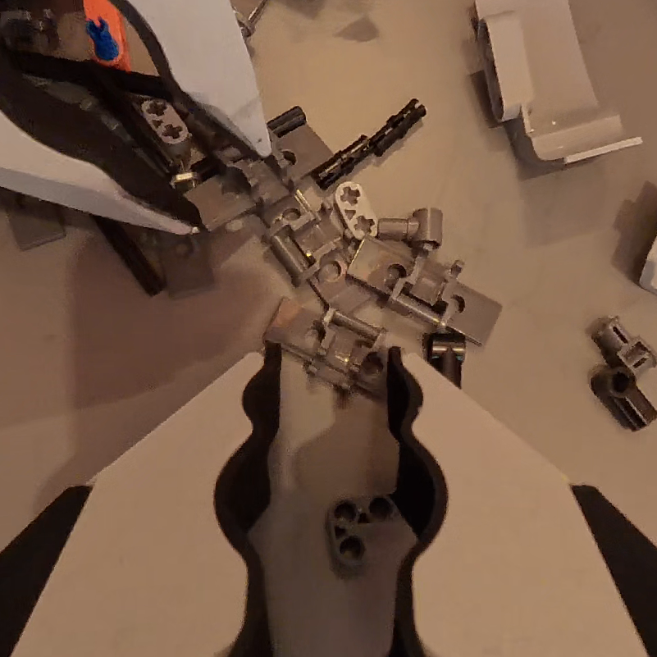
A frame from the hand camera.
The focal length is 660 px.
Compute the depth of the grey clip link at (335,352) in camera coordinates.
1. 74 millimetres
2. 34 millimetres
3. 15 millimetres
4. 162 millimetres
4.
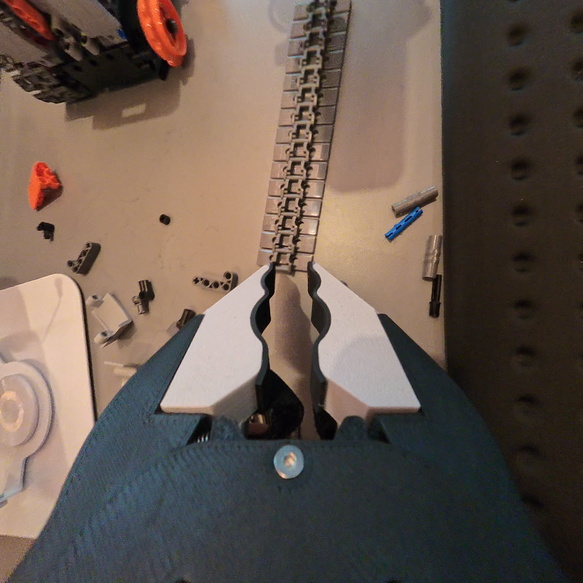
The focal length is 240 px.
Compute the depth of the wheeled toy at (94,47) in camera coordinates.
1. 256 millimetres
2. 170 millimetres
2.
